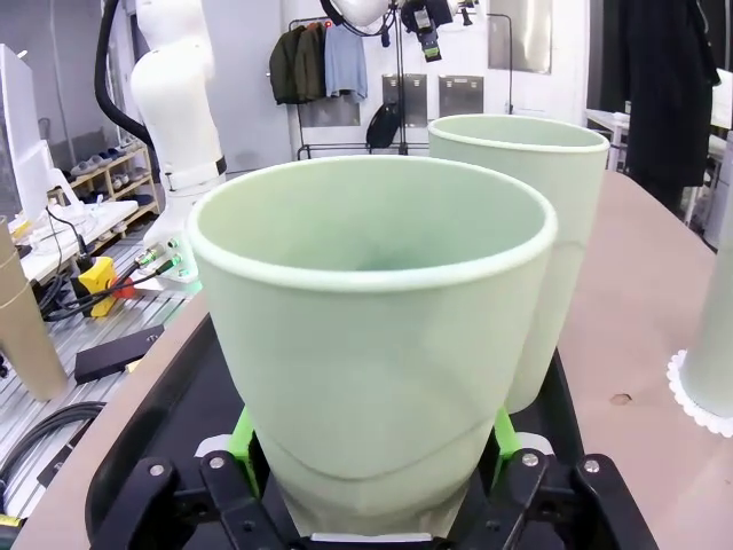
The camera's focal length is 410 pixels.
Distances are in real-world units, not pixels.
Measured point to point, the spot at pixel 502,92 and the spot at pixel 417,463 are 157 inches apart.
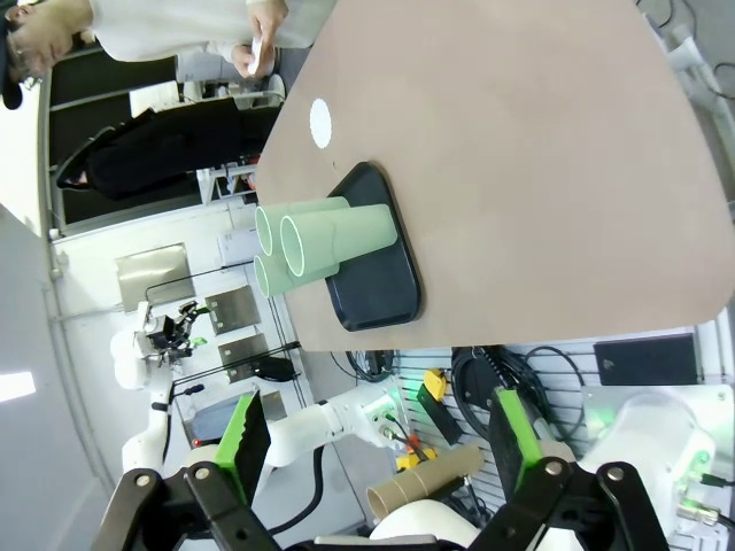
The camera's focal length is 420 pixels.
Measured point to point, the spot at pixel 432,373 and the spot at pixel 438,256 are 16 inches apart.
